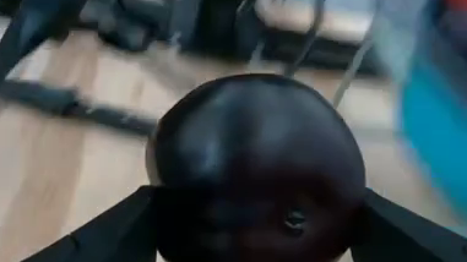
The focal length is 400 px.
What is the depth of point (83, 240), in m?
0.073
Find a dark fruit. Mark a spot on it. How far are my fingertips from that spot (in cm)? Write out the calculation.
Where the fingertips would meet: at (256, 205), depth ≈ 10.9 cm
Dark fruit: at (255, 159), depth ≈ 8.2 cm
Forward = object depth − fingertip depth = 8.2 − 10.9 = -2.7 cm
Right of the fingertips ≈ -0.3 cm
Down from the fingertips ≈ -1.4 cm
Straight-line distance = √(forward² + right² + down²) = √((-2.7)² + (-0.3)² + (-1.4)²) = 3.1 cm
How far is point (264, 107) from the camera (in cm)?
8.7
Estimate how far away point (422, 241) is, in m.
0.073
